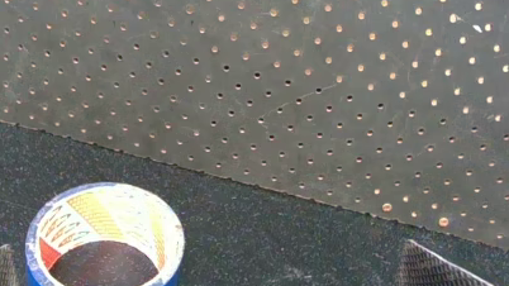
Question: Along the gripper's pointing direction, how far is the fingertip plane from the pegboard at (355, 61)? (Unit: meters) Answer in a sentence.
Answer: The forward offset of the pegboard at (355, 61) from the gripper's fingertips along the tool axis is 0.231 m.

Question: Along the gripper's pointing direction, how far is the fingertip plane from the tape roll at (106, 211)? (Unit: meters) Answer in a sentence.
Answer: The forward offset of the tape roll at (106, 211) from the gripper's fingertips along the tool axis is 0.138 m.

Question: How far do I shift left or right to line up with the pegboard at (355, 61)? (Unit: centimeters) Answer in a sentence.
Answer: To line the gripper up with the pegboard at (355, 61), it needs to move 10.8 cm right.

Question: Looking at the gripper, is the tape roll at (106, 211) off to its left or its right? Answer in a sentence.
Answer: The lateral correction needed for the tape roll at (106, 211) is to the left.

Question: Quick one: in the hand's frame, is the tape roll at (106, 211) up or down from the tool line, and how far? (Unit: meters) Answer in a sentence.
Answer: The up/down offset of the tape roll at (106, 211) from the tool axis, in the gripper frame, is 0.109 m down.

